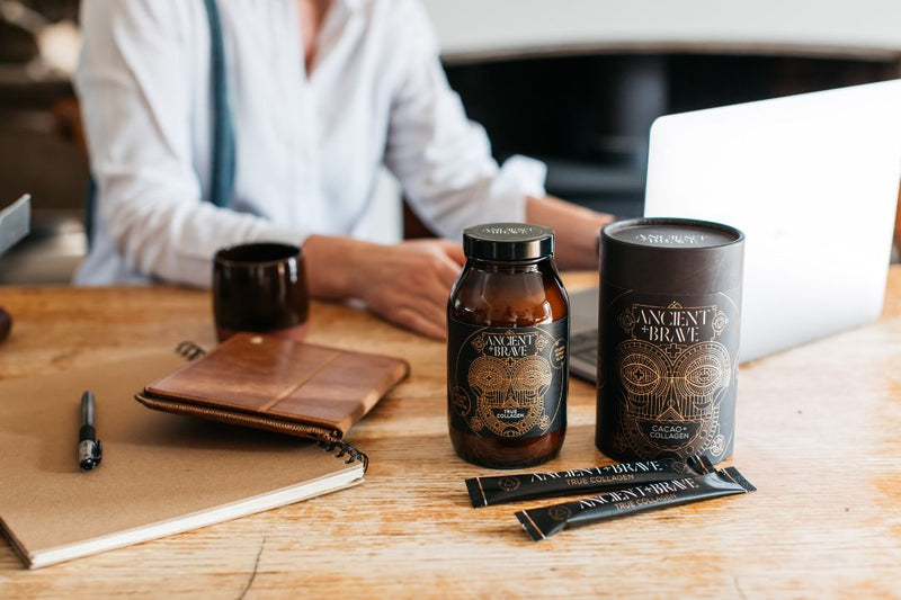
gripper opening for the amber glass jar at pixel column 508, row 349:
7 cm
the stick pack sachet at pixel column 581, row 481 overall length:
15 cm
the dark ceramic cup at pixel column 260, row 290 breadth:
8 cm
est. length of the amber glass jar at pixel column 508, row 349:
15 cm
breadth of the black cylindrical tube at pixel column 668, row 338:
8 cm
